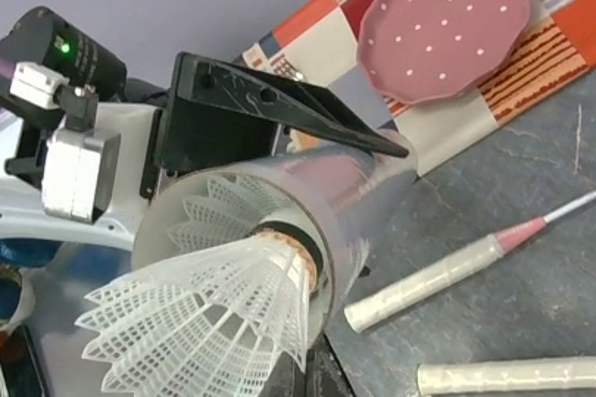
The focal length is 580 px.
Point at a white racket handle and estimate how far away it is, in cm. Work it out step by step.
Location: (484, 252)
Endpoints: (349, 320), (499, 245)
Size in pixels = sqrt((499 - 349)^2 + (320 - 245)^2) = 168 px
Actual size: about 16.2 cm
Distance = focal length * actual size / size in pixels = 580 * 16.2 / 168 = 55.9 cm
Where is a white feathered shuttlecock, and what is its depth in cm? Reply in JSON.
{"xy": [193, 327], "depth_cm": 16.4}
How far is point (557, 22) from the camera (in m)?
0.560
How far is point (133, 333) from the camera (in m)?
0.163
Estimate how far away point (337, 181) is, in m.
0.212
